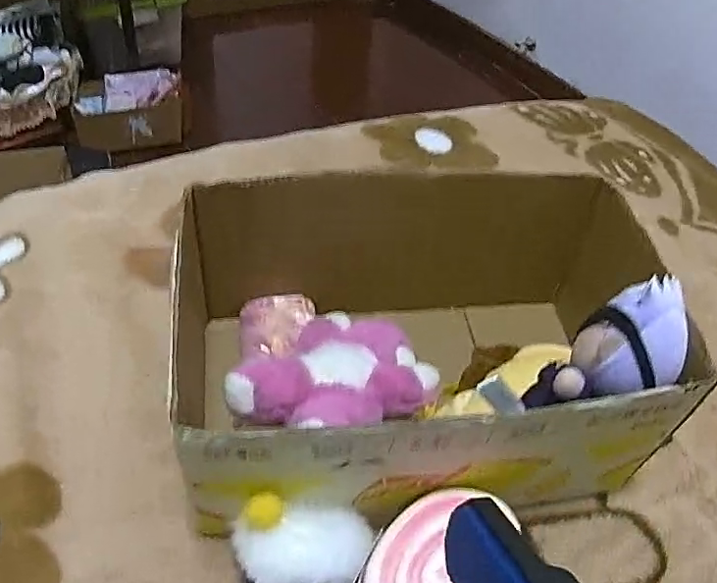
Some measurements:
Point (36, 202) farther than the pink plush at (332, 368) by, in inches? Round it. Leave out the unit.
6
Depth estimate for the purple-haired doll at (631, 340), please. Use inches. Round it. Leave out the unit.
10
Need the farther of point (658, 582) and point (714, 353) from the camera.
point (714, 353)
Estimate depth: point (215, 486). Use inches. Round it. Leave out the unit.
9
Checking: how far is point (537, 503) from my camera right now, in inches? Round it. Leave out the unit.
12
Compute the norm of the vector from point (8, 466) to point (537, 503). Use inches. Round it. Leave out the unit.
12
Which of these is closer to the viewer: point (8, 466) or point (448, 372)?
point (8, 466)
Let me check the distance from the pink plush at (332, 368) to the purple-haired doll at (631, 340). Use inches. Round it. Leave out the unit.
5
